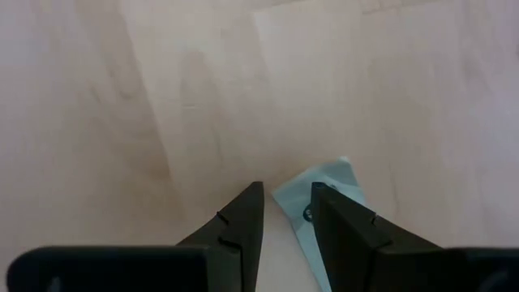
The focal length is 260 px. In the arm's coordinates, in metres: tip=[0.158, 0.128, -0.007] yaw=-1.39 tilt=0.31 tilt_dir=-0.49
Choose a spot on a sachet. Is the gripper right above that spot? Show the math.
Sachet: at (283, 197)
Going straight down, the gripper lands at: (279, 185)
Offset right in the image ≈ 0.001 m
Offset up in the image ≈ -0.005 m
Image right, in the arm's axes = (cos(yaw), sin(yaw)) = (cos(-1.39), sin(-1.39)) = (0.180, -0.984)
Image up, in the arm's axes = (-sin(yaw), cos(yaw)) = (0.984, 0.180)
Move = offset right * image right + offset up * image up = 0.001 * (0.180, -0.984) + (-0.005) * (0.984, 0.180) = (-0.005, -0.002) m
Goal = tip + move = (0.158, 0.128) + (-0.005, -0.002) = (0.153, 0.126) m
Distance to move = sqrt((-0.005)^2 + (-0.002)^2) = 0.005 m
Lined up (within 0.02 m)? 0.005 < 0.02, so yes
